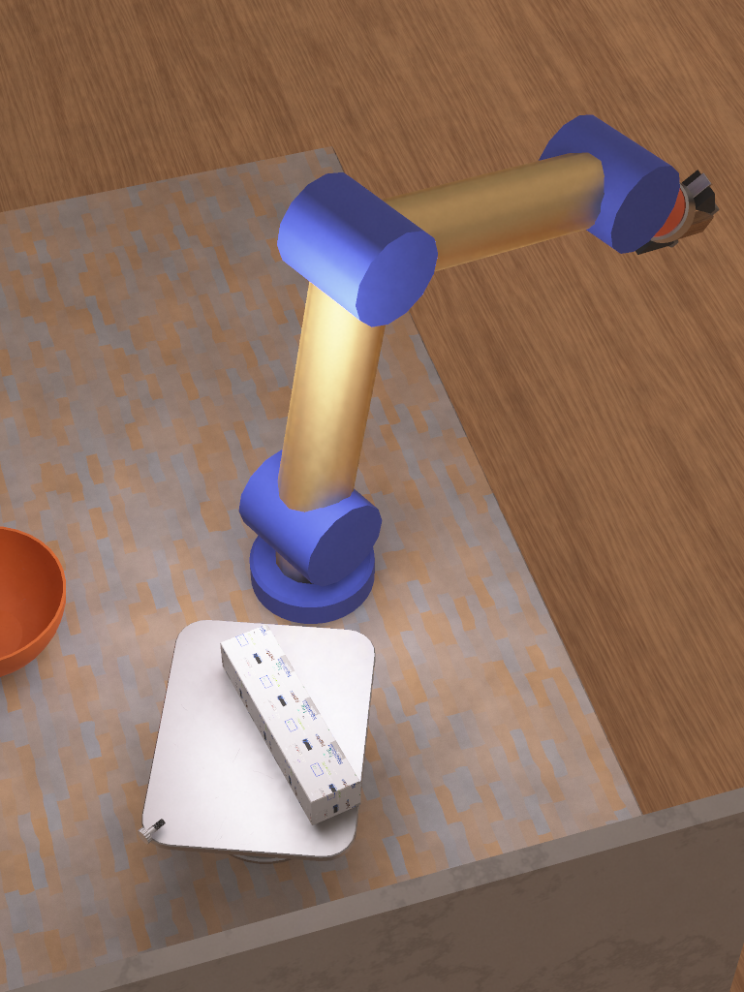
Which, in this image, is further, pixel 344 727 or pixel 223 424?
pixel 223 424

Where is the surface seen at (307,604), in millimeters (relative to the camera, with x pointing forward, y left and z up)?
(1939, 64, -108)

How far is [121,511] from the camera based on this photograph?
81.20 inches

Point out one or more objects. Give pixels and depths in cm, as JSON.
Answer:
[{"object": "box", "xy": [291, 725], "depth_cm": 169.7}]

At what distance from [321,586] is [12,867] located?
1.342ft

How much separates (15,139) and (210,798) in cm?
240.5

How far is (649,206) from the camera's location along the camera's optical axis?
1.89 m

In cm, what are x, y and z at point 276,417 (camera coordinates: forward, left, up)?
(215.2, 10.5, 8.7)

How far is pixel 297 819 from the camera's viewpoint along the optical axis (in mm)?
1678

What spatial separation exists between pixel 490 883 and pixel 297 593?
0.56 m

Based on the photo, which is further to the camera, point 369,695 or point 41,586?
point 41,586

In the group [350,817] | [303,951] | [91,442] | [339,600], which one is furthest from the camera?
[91,442]

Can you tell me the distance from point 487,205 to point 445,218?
0.173ft

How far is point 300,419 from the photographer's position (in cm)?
181.9

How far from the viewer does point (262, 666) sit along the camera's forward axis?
173.9cm

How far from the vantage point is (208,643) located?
70.91 inches

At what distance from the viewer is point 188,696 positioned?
5.783 feet

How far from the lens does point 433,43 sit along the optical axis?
402.4cm
